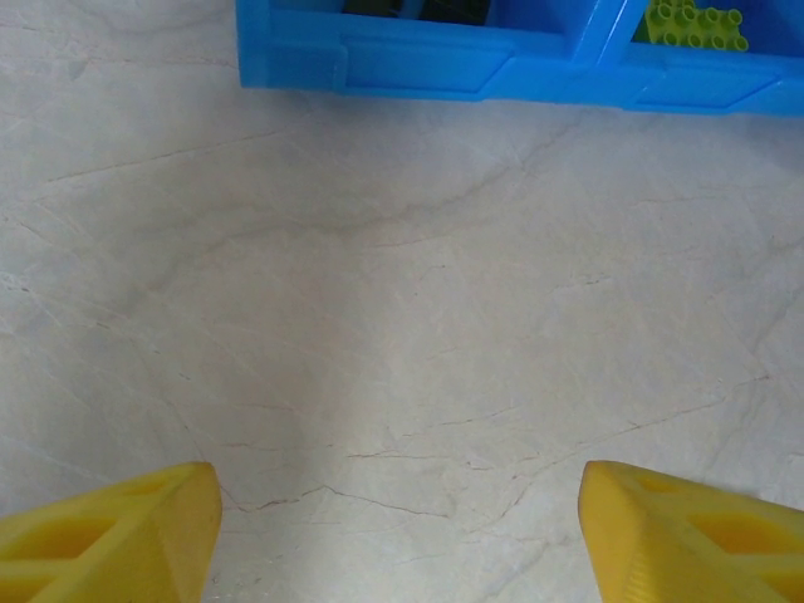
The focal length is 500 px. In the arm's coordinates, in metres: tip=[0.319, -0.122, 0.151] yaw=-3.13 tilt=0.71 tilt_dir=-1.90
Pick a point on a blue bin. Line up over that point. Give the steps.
Blue bin: at (554, 50)
Where the gripper would land: (313, 442)
Offset right in the picture ≈ 0.091 m
Offset up in the picture ≈ 0.166 m
Picture right, in the arm's axes = (cos(yaw), sin(yaw)) = (cos(-3.13), sin(-3.13)) = (-1.000, -0.012)
Picture up, in the arm's axes = (-sin(yaw), cos(yaw)) = (0.012, -1.000)
Move = offset right * picture right + offset up * picture up = 0.091 * (-1.000, -0.012) + 0.166 * (0.012, -1.000) = (-0.089, -0.167) m
New position = tip + move = (0.319, -0.122) + (-0.089, -0.167) = (0.230, -0.289) m
Length of the move = sqrt((-0.089)^2 + (-0.167)^2) = 0.189 m
Lined up to begin with (within 0.02 m)? 0.189 >= 0.02, so no
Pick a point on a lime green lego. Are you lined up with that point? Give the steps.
Lime green lego: at (671, 21)
Where the gripper would land: (313, 442)
Offset right in the picture ≈ 0.179 m
Offset up in the picture ≈ 0.216 m
Picture right, in the arm's axes = (cos(yaw), sin(yaw)) = (cos(-3.13), sin(-3.13)) = (-1.000, -0.012)
Picture up, in the arm's axes = (-sin(yaw), cos(yaw)) = (0.012, -1.000)
Move = offset right * picture right + offset up * picture up = 0.179 * (-1.000, -0.012) + 0.216 * (0.012, -1.000) = (-0.176, -0.218) m
New position = tip + move = (0.319, -0.122) + (-0.176, -0.218) = (0.143, -0.340) m
Length of the move = sqrt((-0.176)^2 + (-0.218)^2) = 0.280 m
Lined up (within 0.02 m)? 0.280 >= 0.02, so no
